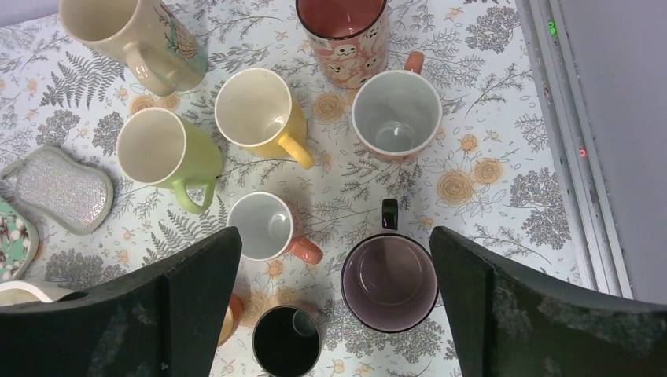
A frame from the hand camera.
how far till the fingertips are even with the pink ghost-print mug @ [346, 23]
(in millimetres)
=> About 336 mm.
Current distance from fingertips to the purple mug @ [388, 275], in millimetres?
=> The fingertips are 255 mm from the purple mug @ [388, 275].
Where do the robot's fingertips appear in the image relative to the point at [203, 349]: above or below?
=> In the image, the robot's fingertips are above the point at [203, 349].
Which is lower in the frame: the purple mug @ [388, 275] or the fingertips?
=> In the frame, the purple mug @ [388, 275] appears lower than the fingertips.
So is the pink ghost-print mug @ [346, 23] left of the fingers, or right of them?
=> Right.
